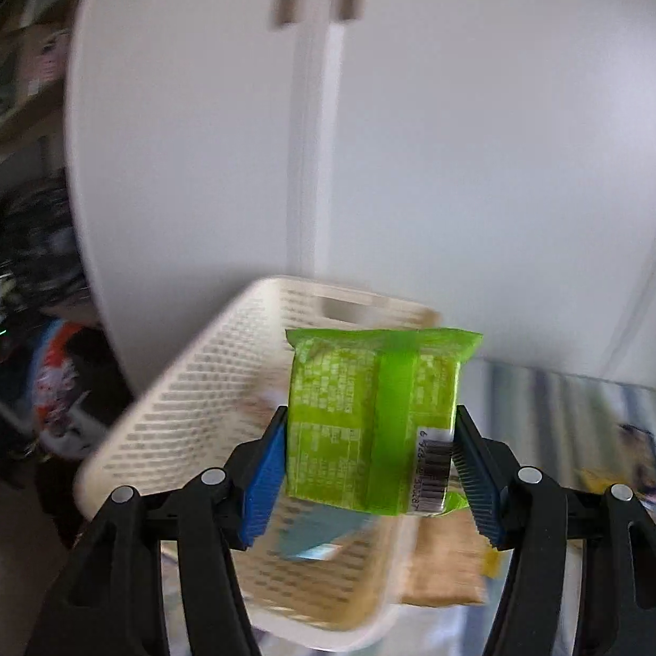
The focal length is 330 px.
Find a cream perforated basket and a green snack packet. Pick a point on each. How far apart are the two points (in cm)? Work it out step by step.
Cream perforated basket: pixel (185, 427), depth ≈ 23.5 cm
Green snack packet: pixel (371, 417), depth ≈ 9.4 cm
Difference across the image ≈ 16.4 cm
Depth difference = 23.5 − 9.4 = 14.1 cm
Straight-line distance = √(difference across the image² + depth difference²) = √(16.4² + 14.1²) = 21.6 cm
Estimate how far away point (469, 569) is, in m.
0.174
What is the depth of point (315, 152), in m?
0.302
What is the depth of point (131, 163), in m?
0.316
